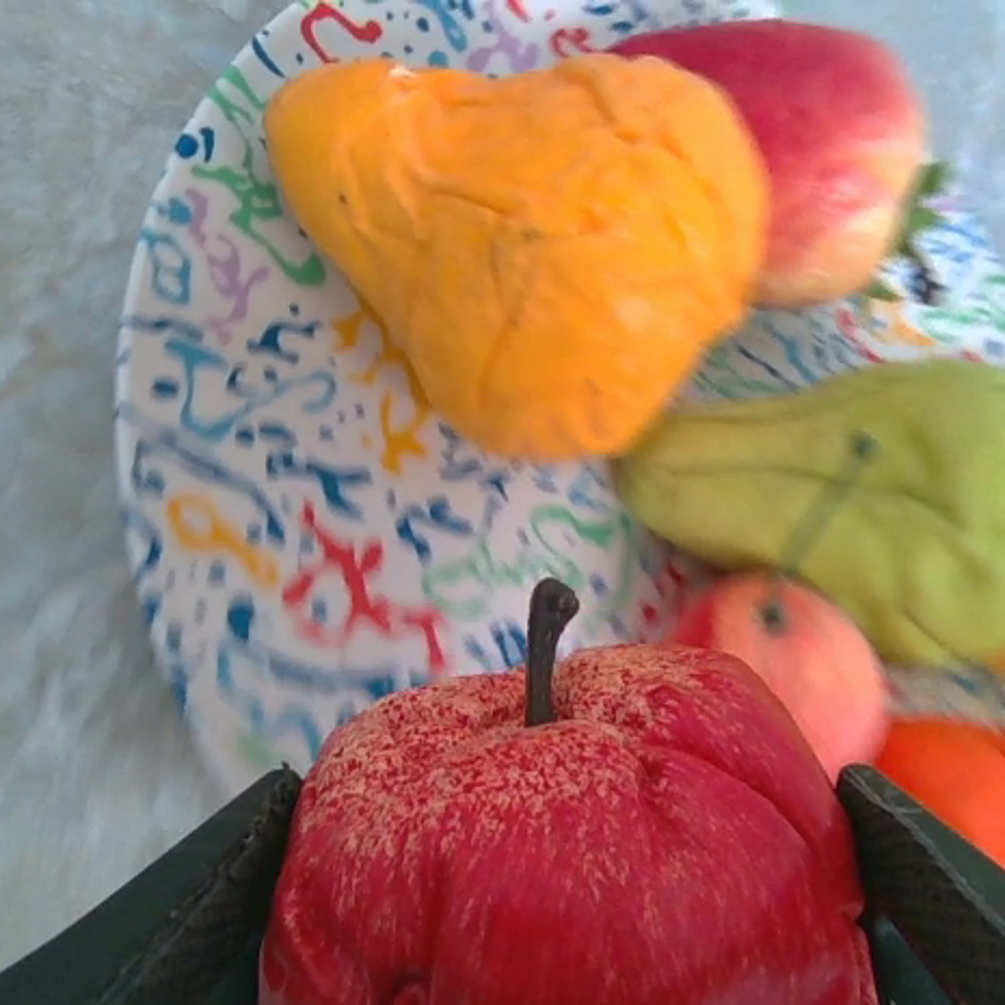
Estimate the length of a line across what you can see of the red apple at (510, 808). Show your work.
Physical size ≈ 5.3 cm
Endpoints: (297, 808), (841, 808)
Apparent size = 841 − 297 = 544 px
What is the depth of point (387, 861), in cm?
7.0
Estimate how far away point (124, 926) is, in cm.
6.2
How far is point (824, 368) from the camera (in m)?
0.221
